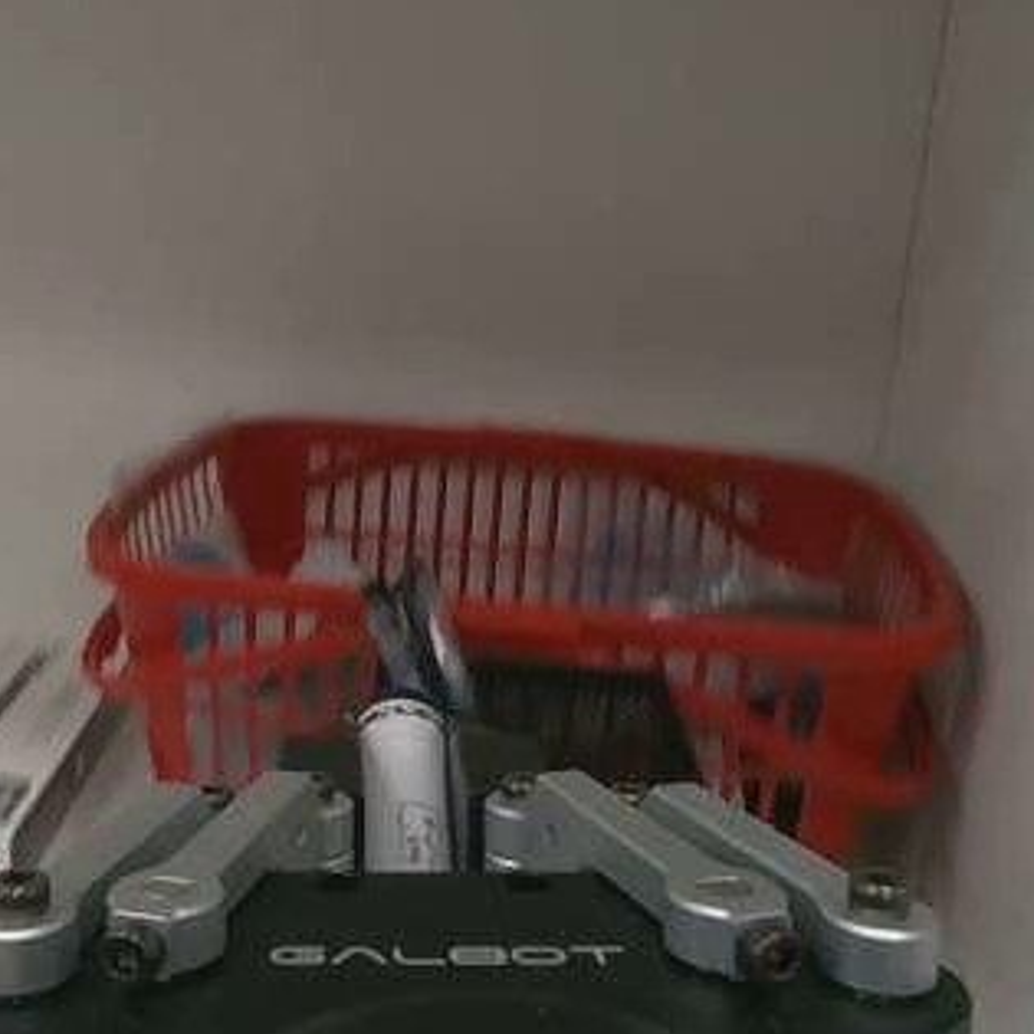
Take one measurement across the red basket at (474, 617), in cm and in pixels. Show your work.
Actual size ≈ 22.1 cm
Endpoints: (101, 572), (922, 672)
Size in the image = √((922 - 101)² + (672 - 572)²) = 827 px
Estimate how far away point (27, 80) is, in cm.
50.9
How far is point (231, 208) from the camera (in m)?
0.508
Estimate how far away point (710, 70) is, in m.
0.460
